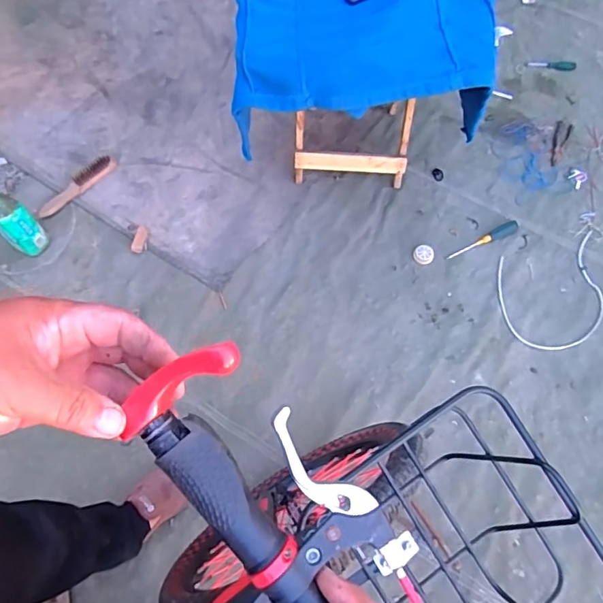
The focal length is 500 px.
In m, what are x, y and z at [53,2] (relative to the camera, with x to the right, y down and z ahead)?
(-0.853, -1.028, 1.719)

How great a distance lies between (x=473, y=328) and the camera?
1230mm

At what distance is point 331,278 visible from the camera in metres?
1.301

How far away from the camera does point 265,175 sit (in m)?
1.445

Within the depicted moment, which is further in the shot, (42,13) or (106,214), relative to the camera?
(42,13)

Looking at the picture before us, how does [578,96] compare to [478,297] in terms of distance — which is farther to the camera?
[578,96]

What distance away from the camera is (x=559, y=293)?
1.259m

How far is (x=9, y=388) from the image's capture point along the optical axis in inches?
9.75

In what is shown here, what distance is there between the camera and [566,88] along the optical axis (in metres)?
1.450

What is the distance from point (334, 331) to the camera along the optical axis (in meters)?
1.251

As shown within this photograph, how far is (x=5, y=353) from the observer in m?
0.250

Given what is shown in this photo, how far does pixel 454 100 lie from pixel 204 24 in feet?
2.818

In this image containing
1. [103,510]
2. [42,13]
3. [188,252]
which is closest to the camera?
[103,510]

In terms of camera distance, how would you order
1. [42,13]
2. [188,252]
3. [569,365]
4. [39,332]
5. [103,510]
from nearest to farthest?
[39,332] → [103,510] → [569,365] → [188,252] → [42,13]

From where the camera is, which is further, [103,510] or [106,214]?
[106,214]

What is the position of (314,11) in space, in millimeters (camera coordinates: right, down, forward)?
(24, -562, 969)

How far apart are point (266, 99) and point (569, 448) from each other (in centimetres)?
98.7

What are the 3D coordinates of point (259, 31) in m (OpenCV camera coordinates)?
(-0.081, -0.519, 0.962)

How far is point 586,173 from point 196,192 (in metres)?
1.076

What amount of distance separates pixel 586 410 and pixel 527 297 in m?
0.295

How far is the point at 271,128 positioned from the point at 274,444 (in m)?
0.934

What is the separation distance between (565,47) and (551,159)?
40.7cm

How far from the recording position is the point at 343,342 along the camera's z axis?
1237 millimetres
